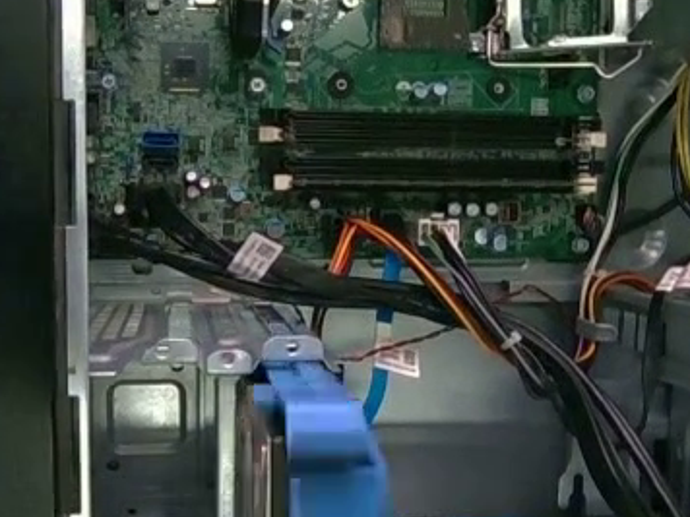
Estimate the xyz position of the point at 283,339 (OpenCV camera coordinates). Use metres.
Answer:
(-0.018, 0.023, 0.218)

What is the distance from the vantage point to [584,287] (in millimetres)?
376

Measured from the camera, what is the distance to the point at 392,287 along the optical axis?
31.8cm

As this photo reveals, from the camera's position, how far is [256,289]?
295mm

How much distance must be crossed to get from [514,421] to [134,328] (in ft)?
0.720

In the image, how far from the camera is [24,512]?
0.188 m

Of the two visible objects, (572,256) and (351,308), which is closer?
(351,308)

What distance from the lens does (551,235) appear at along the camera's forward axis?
38.5 cm

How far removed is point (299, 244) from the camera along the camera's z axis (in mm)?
357

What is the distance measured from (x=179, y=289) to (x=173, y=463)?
86 millimetres

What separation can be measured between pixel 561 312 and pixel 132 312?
21.1cm

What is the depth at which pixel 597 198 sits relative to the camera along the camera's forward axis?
393 millimetres

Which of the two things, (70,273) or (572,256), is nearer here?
(70,273)

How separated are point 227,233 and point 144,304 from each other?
0.164 ft

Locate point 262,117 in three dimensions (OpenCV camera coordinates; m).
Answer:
(-0.036, -0.061, 0.332)

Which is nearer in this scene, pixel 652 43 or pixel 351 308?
pixel 351 308

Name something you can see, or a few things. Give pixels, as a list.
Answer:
- grey cage [157,384]
- disk [311,498]

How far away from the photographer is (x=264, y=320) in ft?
0.935
